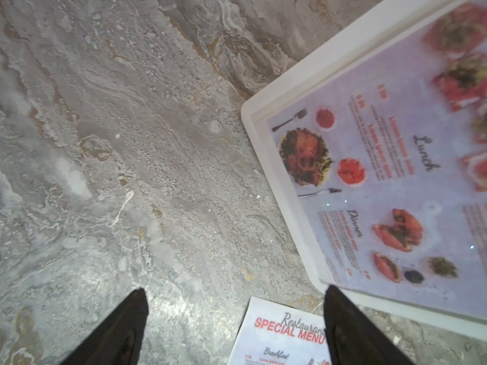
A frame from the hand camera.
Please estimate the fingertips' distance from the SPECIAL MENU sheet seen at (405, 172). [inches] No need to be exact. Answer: The SPECIAL MENU sheet seen at (405, 172) is 4 inches away.
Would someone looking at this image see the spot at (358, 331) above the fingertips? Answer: No.
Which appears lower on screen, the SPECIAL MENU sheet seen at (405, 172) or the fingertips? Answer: In the picture, the fingertips appear lower than the SPECIAL MENU sheet seen at (405, 172).
